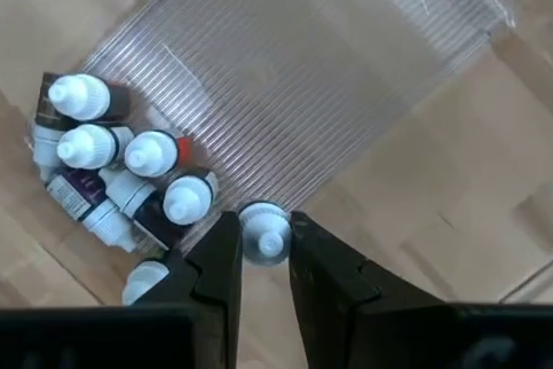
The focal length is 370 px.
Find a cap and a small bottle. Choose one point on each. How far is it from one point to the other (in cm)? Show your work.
Cap: at (79, 94), depth ≈ 13.7 cm
Small bottle: at (92, 144), depth ≈ 14.0 cm
Offset in the image plane ≈ 1.9 cm
Depth offset = 14.0 − 13.7 = 0.3 cm
Distance = √(offset in the image plane² + depth offset²) = √(1.9² + 0.3²) = 1.9 cm
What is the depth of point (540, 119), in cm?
16.5
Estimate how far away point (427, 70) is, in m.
0.165
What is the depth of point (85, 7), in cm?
17.3
